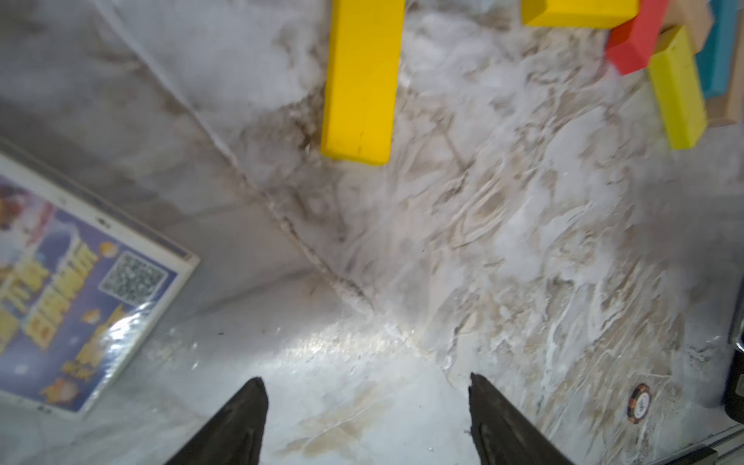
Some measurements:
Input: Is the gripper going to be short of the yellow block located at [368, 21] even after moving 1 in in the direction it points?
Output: yes
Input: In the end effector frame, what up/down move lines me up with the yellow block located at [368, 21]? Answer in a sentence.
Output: It's 4.6 in up.
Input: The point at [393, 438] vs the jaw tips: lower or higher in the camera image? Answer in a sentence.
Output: The point at [393, 438] is lower in the camera image.
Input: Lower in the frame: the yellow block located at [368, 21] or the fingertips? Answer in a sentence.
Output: In the frame, the fingertips appear lower than the yellow block located at [368, 21].
